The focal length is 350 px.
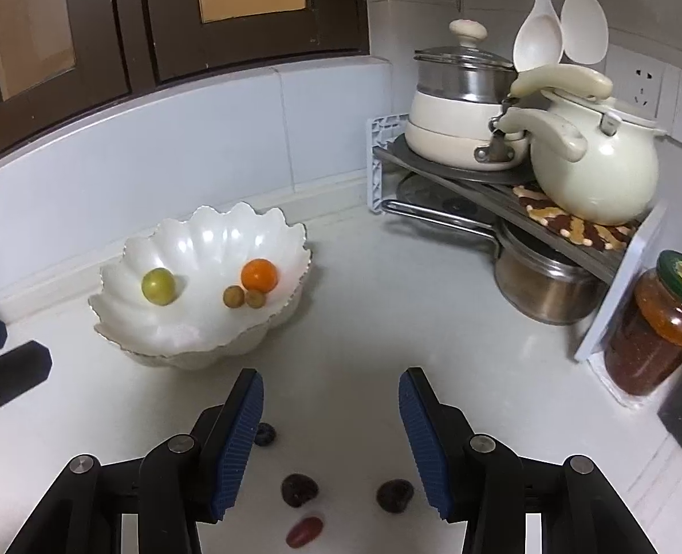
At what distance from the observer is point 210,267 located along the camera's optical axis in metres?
0.486

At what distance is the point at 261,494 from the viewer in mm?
251

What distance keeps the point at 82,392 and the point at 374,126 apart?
0.531m

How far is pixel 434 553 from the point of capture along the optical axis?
0.204 m

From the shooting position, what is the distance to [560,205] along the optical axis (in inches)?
12.78

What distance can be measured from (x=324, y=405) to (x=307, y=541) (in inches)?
5.29

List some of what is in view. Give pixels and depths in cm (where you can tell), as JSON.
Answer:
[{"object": "red oval fruit", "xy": [304, 531], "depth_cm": 21.4}, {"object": "white scalloped bowl", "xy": [166, 348]}, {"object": "steel pot", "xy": [544, 282], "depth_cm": 34.8}, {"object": "corner rack", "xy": [508, 196], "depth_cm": 36.3}, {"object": "green fruit", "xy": [158, 286], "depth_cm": 40.4}, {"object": "cream kettle", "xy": [595, 168], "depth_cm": 25.9}]

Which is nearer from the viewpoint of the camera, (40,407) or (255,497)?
(255,497)

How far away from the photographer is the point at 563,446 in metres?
0.258

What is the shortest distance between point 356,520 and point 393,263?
335 millimetres

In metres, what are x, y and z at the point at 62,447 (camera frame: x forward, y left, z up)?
(0.264, 0.306, -0.187)

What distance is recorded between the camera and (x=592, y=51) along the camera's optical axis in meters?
0.245

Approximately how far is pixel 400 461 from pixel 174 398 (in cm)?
23.5

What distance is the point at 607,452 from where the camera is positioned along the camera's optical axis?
0.241 metres

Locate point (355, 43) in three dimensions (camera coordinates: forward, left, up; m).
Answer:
(0.514, -0.028, 0.404)

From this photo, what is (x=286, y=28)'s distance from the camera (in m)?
0.456

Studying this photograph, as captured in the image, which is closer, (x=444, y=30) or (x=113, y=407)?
(x=113, y=407)

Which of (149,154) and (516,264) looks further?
(149,154)
